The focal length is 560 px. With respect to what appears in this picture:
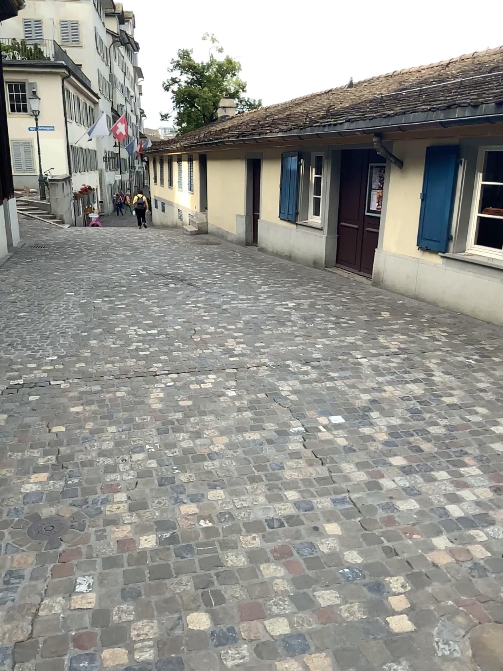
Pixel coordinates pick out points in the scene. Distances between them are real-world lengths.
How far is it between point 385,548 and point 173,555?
97 cm

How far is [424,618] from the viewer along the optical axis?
2178 millimetres

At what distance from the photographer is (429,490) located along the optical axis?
305 centimetres

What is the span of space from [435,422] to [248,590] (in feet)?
6.75

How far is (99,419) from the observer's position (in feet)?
12.3

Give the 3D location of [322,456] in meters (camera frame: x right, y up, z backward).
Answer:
(0.44, -0.78, -3.37)

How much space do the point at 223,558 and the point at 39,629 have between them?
78 cm

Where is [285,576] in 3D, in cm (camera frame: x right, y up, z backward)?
(15, -106, -236)

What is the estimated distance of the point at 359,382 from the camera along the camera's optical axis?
4.50m

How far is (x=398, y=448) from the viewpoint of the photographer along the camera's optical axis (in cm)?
349

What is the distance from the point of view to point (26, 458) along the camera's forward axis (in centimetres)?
324

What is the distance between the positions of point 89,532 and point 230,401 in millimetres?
1645

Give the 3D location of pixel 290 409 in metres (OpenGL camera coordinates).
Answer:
(0.29, -0.58, -3.98)

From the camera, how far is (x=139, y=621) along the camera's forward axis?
2088 mm

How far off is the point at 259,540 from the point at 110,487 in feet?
2.89

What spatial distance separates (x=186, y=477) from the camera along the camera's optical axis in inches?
122

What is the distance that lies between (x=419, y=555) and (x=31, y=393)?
2.96 metres

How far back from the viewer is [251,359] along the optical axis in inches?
194
